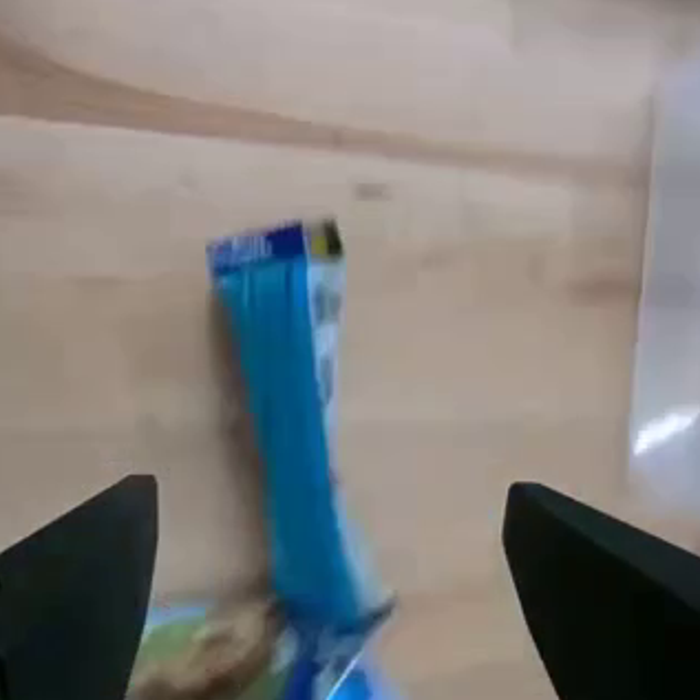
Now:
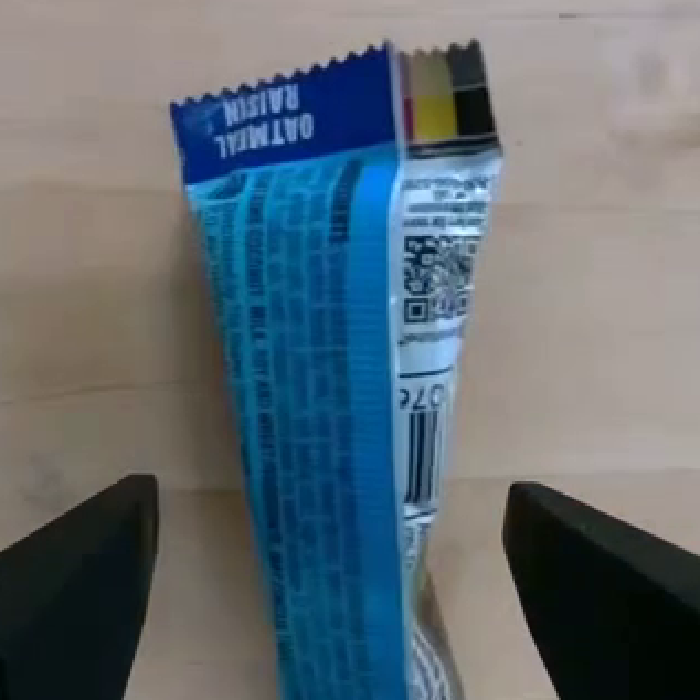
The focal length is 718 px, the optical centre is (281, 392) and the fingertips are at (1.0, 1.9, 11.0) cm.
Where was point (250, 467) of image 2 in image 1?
[253, 409]
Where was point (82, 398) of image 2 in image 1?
[168, 373]
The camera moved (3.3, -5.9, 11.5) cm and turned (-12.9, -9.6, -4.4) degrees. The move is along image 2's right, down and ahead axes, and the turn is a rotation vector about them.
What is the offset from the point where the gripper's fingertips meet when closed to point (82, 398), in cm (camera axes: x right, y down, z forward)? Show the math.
Same point in image 1: (168, 373)
Lens distortion: small
Corrected for the turn = (168, 373) rotated by (12.9, 9.6, 4.4) degrees = (296, 204)
Disparity in x = 296 − 82 = 214 px
Pixels from centre = 296 − 281 = 15 px
Depth = (focal length × move right − pixels from centre × move ahead) ÷ disparity = (718 × 3.3 − 15 × 11.5) ÷ 214 = (2369.4 − 172.5) ÷ 214 = 2196.9 ÷ 214 = 10.3 cm
Right of the camera = (x − centre x) × depth ÷ focal length = (82 − 281) × 10.3 ÷ 718 = -2.9 cm
Down from the camera = (y − centre y) × depth ÷ focal length = (398 − 392) × 10.3 ÷ 718 = 0.1 cm
From the fingertips = (right, down, depth) − fingertips = (-2.9, 0.1, 10.3) − (1.0, 1.9, 11.0) = (-3.9, -1.8, -0.7) cm
Between the fingers? no
